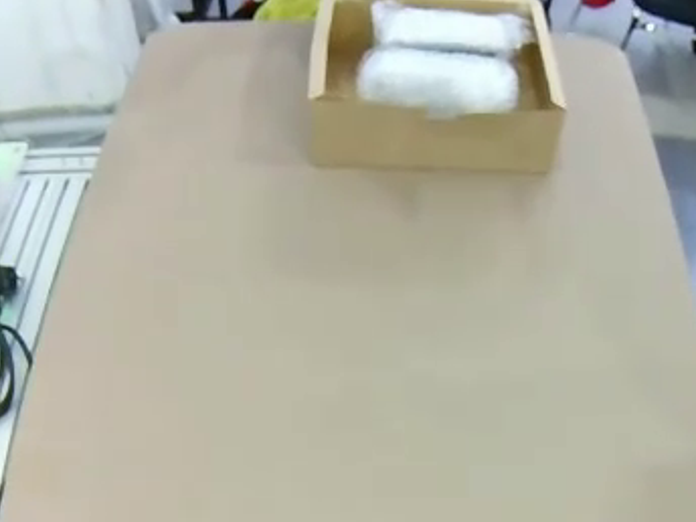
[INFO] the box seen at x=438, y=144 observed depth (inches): 28.0
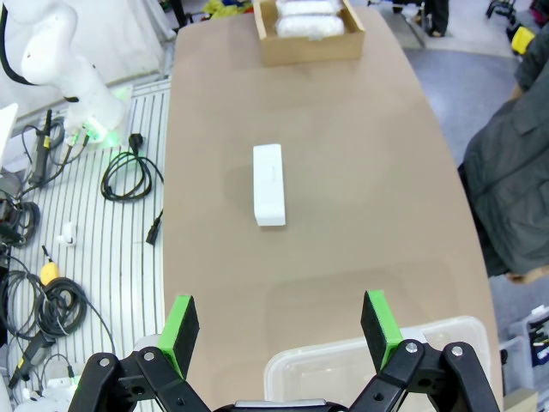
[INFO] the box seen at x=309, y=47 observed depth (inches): 25.6
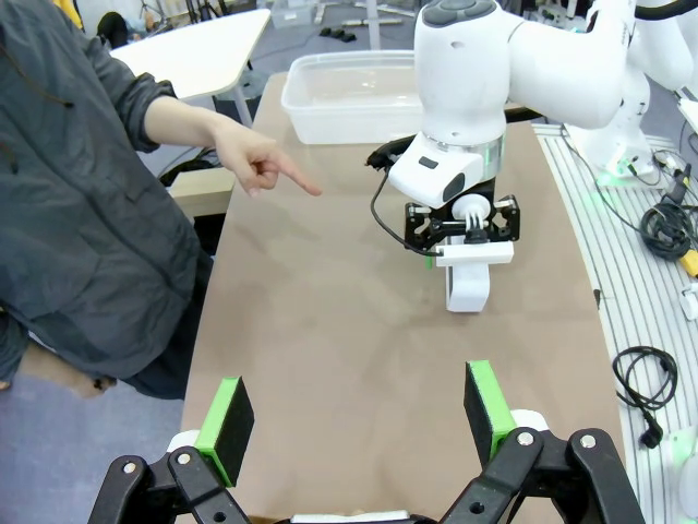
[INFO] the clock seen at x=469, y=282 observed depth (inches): 19.1
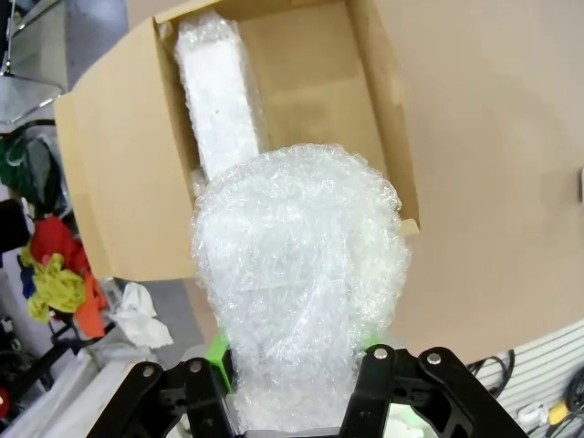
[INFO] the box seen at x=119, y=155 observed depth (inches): 11.2
